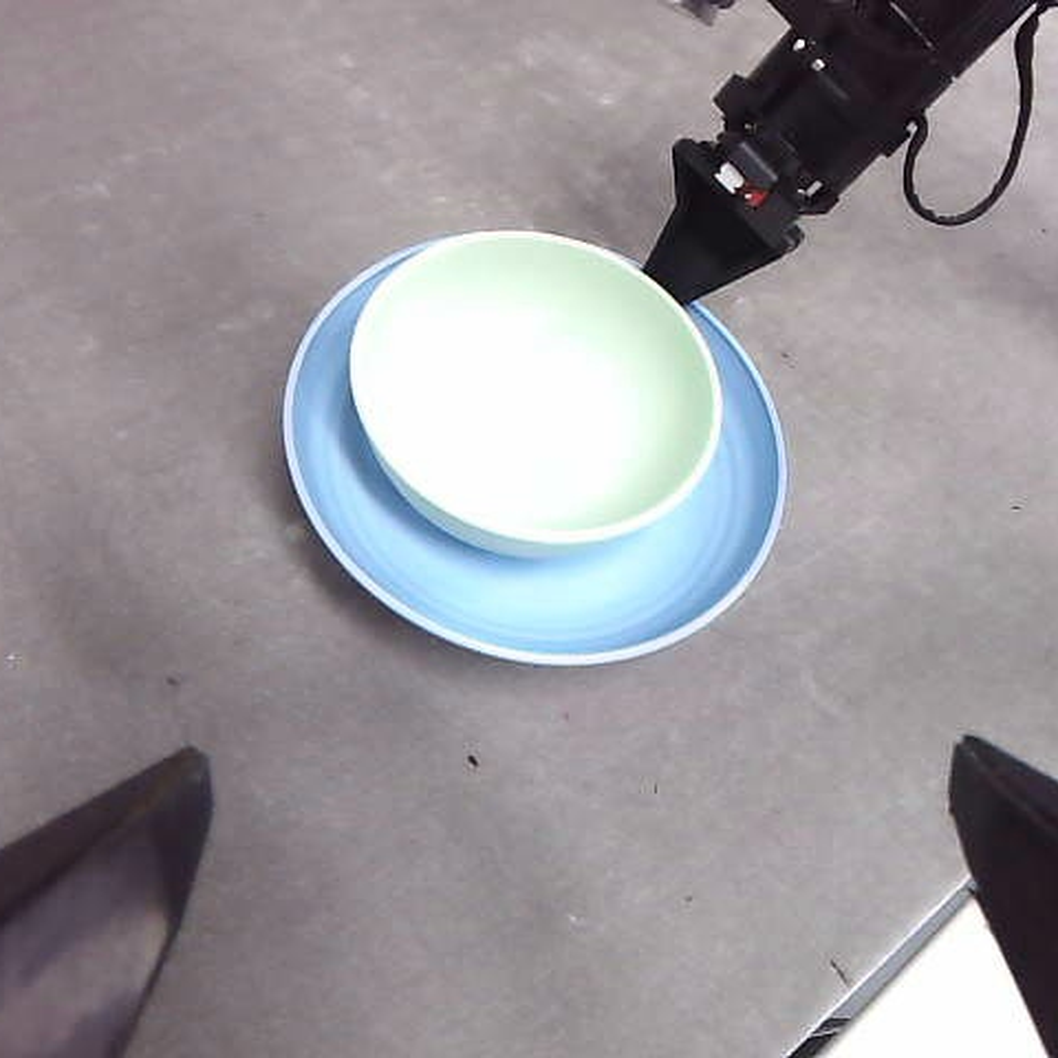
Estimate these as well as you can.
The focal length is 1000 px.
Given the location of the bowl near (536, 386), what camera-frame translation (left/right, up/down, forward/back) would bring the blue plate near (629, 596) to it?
left 4.2 centimetres, up 9.5 centimetres, forward 3.1 centimetres

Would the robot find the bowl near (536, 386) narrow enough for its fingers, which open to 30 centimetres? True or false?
true

